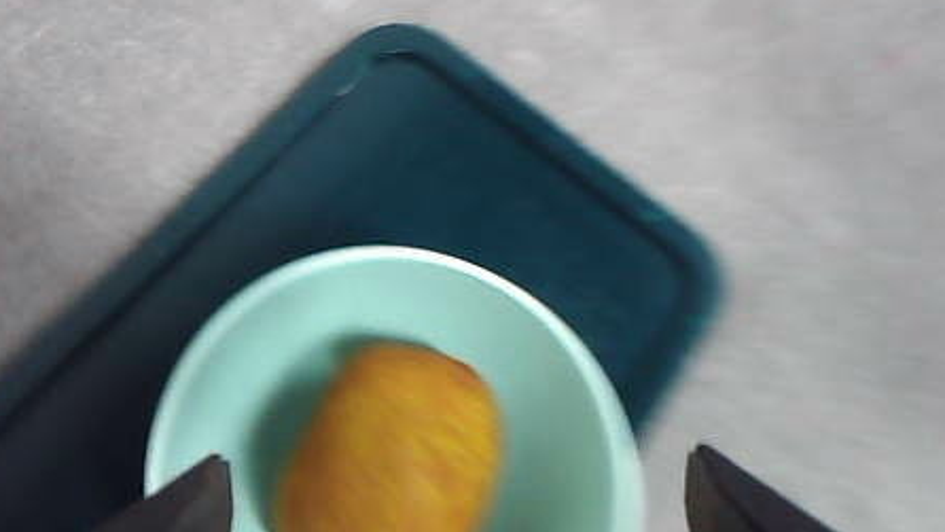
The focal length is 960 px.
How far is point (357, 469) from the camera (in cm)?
25.5
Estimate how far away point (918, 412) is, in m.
0.352
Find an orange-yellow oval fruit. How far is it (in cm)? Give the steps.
Pixel: (388, 480)
Edges: (305, 430), (483, 520)
Size in pixels = √((483 - 305)² + (520 - 430)²) = 199 px
True size ≈ 5.5 cm
Distance = focal length × true size / size in pixels = 960 × 5.5 / 199 = 26.5 cm
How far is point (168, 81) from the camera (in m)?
0.336
